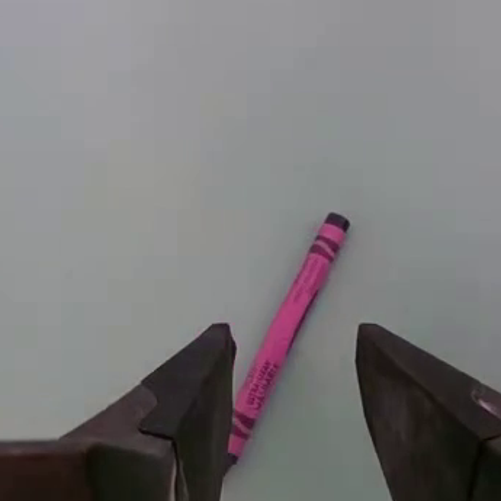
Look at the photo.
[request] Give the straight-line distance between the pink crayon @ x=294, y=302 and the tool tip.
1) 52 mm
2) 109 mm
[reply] 1
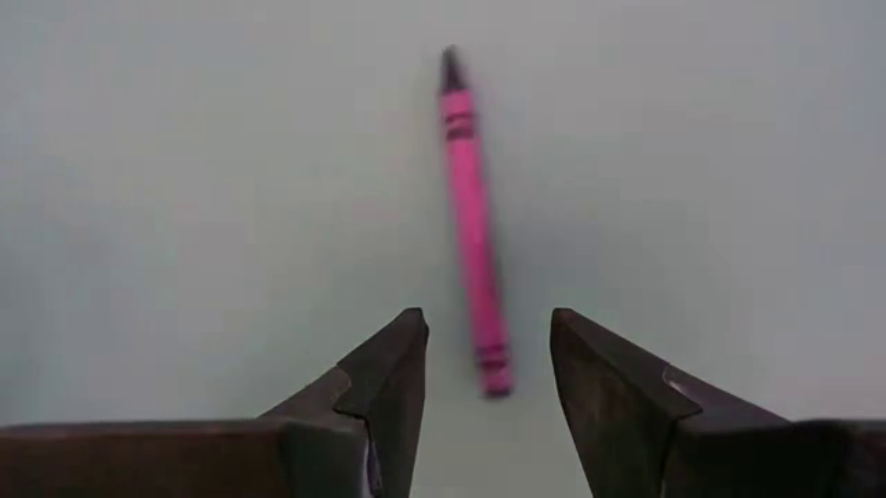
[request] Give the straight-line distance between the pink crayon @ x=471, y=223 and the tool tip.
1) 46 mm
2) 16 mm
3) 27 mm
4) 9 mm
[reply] 3
